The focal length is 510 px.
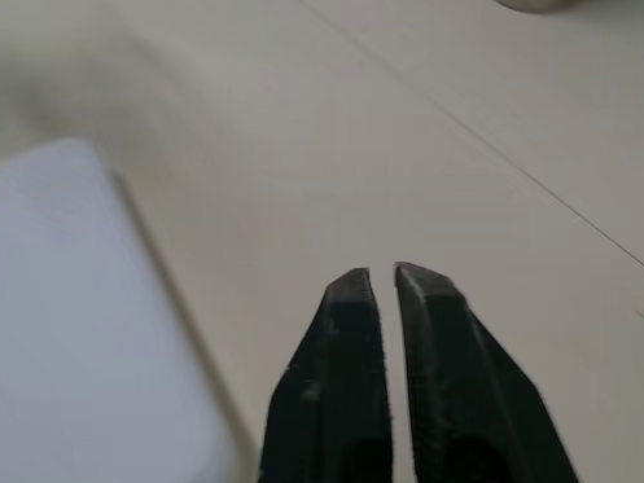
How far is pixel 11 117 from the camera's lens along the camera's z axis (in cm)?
32.3

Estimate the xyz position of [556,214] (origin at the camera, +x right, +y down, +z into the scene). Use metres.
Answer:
(0.122, -0.014, 0.262)

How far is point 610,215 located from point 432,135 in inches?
4.22

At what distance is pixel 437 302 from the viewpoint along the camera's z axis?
7.9cm

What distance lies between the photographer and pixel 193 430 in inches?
7.52

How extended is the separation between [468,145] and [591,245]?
0.293ft

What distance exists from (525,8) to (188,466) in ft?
1.283

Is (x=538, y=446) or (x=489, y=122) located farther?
(x=489, y=122)

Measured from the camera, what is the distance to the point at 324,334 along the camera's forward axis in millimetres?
76

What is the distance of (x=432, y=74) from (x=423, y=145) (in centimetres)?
7.5

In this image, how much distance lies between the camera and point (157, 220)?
258 mm

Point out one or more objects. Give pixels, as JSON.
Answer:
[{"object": "case", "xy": [44, 346]}]

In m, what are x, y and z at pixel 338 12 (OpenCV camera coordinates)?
(0.014, -0.182, 0.400)

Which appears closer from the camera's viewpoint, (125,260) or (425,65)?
(125,260)

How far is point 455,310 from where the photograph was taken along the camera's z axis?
7.7cm

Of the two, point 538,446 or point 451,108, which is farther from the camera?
point 451,108

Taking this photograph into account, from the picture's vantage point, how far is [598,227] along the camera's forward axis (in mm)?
256

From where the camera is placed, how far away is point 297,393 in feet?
0.225
